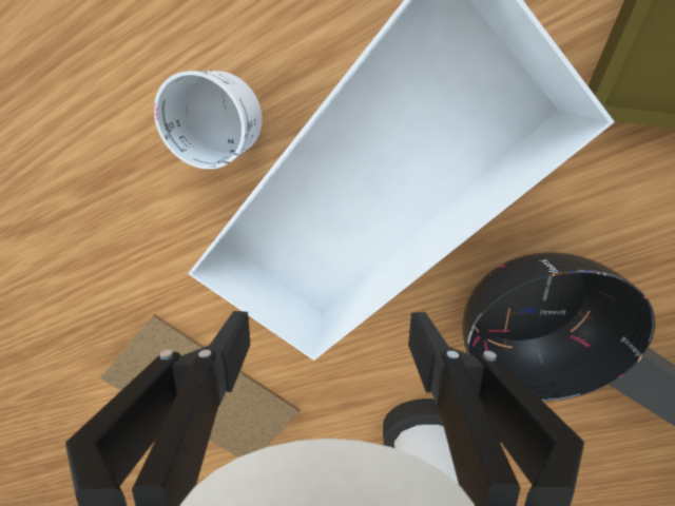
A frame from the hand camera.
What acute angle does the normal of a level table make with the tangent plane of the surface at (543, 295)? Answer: 90 degrees
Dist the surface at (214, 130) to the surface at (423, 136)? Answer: 134 mm
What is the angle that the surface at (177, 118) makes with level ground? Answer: 89 degrees
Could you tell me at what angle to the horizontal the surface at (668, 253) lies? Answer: 0 degrees
